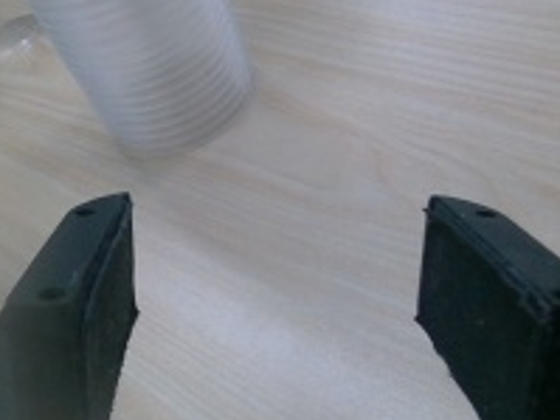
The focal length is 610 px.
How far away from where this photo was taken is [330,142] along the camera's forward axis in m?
0.232

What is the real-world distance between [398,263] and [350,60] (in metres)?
0.104

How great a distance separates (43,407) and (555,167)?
17.7 centimetres

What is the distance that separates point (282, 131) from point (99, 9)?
8.3 centimetres

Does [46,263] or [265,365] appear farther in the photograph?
[265,365]

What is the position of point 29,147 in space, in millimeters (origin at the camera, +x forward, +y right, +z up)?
(279, -119, 29)

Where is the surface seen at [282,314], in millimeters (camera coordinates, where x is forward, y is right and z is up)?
(191, 0, -32)

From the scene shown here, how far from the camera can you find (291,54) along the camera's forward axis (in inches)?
10.68

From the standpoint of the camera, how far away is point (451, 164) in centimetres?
21.2

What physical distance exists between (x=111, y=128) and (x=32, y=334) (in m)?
0.191

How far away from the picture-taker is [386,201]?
209 millimetres

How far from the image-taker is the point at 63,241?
0.279 ft

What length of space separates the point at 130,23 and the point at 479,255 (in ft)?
0.521

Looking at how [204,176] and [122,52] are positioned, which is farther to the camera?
[204,176]

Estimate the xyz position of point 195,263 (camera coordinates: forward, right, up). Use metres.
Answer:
(0.212, -0.030, -0.019)

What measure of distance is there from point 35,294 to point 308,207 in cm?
15.0

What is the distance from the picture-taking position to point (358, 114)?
9.39 inches

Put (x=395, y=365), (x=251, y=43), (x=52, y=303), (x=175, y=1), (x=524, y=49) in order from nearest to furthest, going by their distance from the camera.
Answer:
(x=52, y=303), (x=395, y=365), (x=175, y=1), (x=524, y=49), (x=251, y=43)

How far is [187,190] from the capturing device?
0.236 metres

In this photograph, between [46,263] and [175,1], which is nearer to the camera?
[46,263]

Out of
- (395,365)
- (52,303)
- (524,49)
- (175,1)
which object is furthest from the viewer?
(524,49)

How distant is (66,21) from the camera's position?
206 millimetres

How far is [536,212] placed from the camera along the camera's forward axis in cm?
19.3
